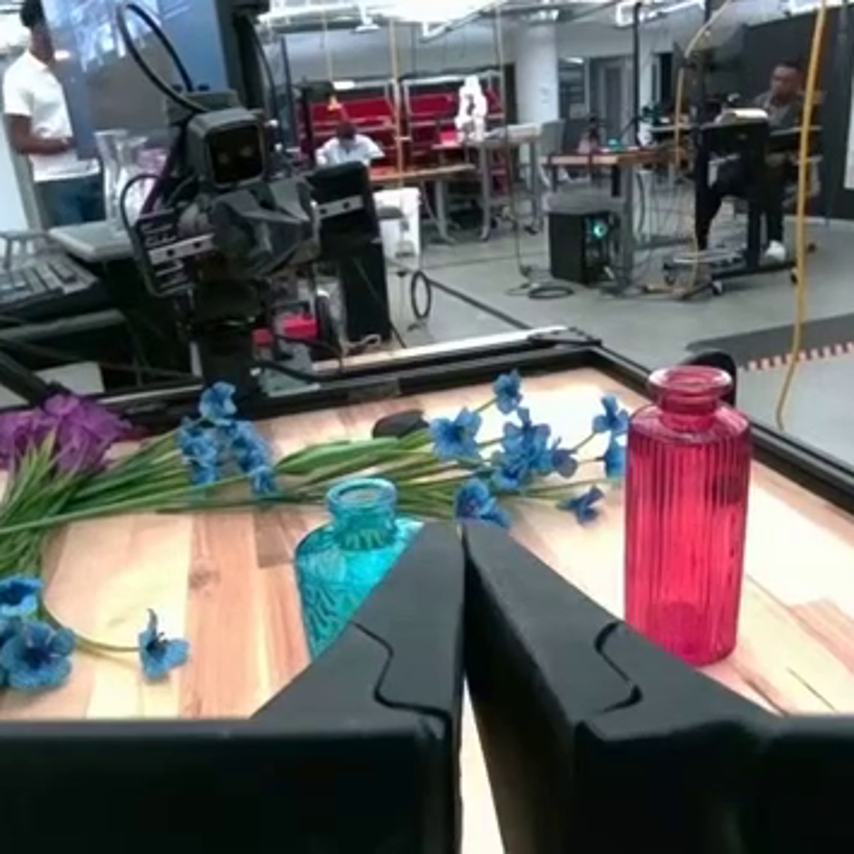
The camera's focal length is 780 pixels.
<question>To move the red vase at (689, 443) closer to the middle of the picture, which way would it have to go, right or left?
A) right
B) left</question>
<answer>B</answer>
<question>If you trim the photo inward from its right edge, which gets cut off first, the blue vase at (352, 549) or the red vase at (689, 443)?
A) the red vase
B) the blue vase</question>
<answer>A</answer>
